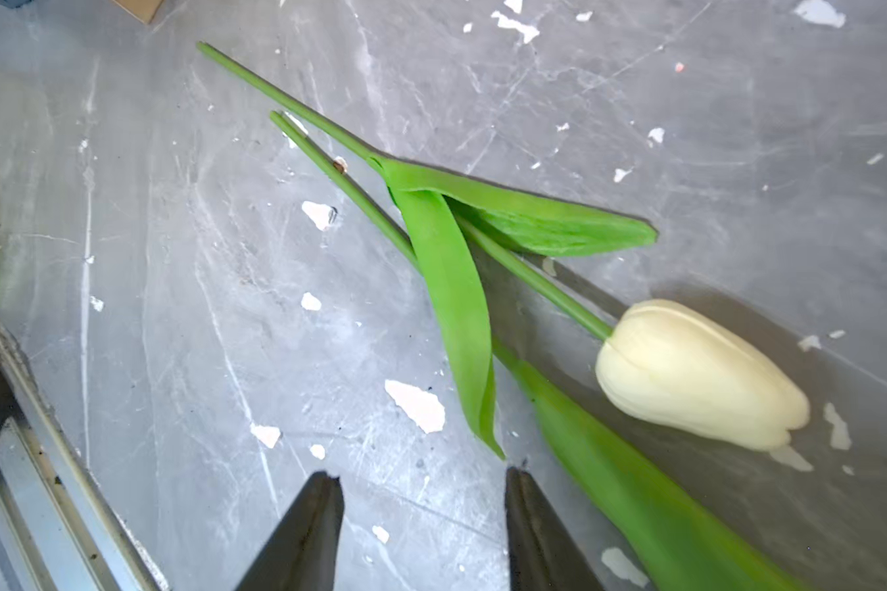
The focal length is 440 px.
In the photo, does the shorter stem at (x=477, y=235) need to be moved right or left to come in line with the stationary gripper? left
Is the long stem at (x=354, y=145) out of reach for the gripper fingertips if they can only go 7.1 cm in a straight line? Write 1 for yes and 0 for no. 1
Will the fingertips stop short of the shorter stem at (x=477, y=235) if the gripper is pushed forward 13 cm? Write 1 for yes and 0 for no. 0
